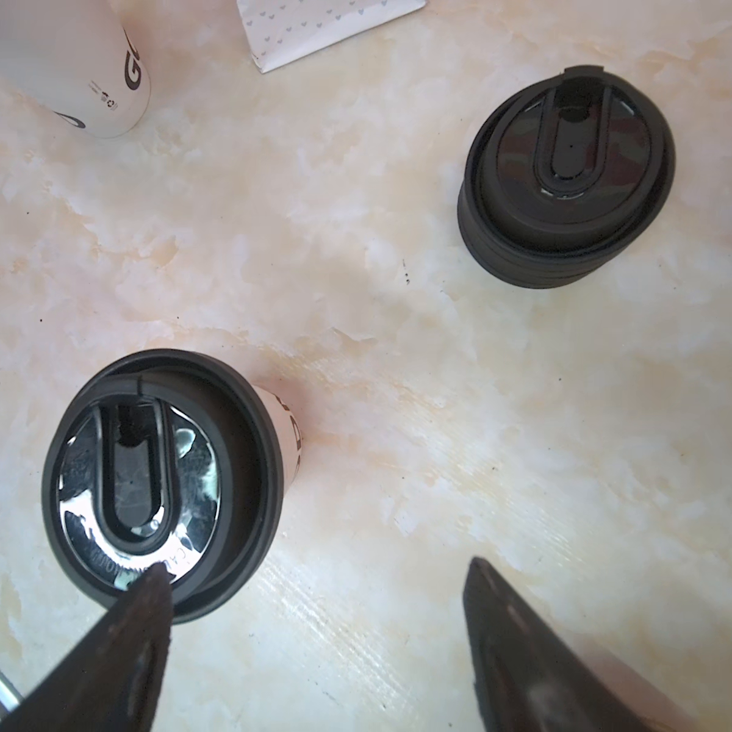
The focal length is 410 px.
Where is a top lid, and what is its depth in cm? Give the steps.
Pixel: (576, 166)
Endpoints: (534, 84), (611, 239)
Size in the image = sqrt((611 - 534)**2 + (239 - 84)**2) = 173 px
Actual size ~ 7.6 cm
Depth = focal length * actual size / size in the image = 410 * 7.6 / 173 = 18.0 cm
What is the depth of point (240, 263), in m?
0.267
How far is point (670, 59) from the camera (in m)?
0.237
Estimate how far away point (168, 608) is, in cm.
9.5
